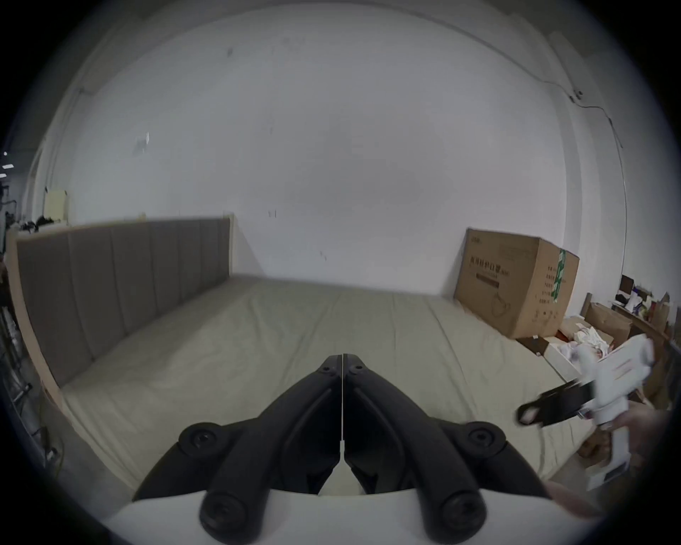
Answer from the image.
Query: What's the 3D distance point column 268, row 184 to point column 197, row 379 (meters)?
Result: 1.07 m or so.
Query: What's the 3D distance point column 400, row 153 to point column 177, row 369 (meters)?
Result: 1.41 m or so.
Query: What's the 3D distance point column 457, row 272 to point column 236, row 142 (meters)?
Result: 1.70 m or so.
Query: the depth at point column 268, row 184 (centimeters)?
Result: Roughly 108 cm from the viewpoint.
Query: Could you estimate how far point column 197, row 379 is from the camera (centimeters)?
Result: 35 cm, roughly.
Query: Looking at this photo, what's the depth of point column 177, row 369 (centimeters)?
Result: Maybe 35 cm.
